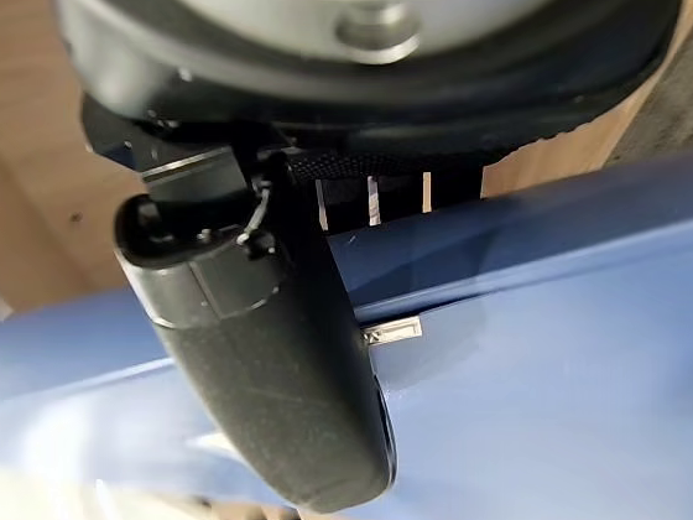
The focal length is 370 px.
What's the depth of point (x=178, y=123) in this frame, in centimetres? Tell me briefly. Maybe 5.8 centimeters.
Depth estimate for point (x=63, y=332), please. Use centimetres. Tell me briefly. 11.6 centimeters from the camera.
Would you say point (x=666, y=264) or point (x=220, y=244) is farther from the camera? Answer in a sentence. Point (x=666, y=264) is the farther one.
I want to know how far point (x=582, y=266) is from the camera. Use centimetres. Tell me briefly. Close to 10.0 centimeters.
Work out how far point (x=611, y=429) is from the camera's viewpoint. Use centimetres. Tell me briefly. Depth: 13.4 centimeters.
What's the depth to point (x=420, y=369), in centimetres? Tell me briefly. Depth: 11.0 centimeters.
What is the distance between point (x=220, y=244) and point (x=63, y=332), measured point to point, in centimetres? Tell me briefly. 9.3 centimeters or so.
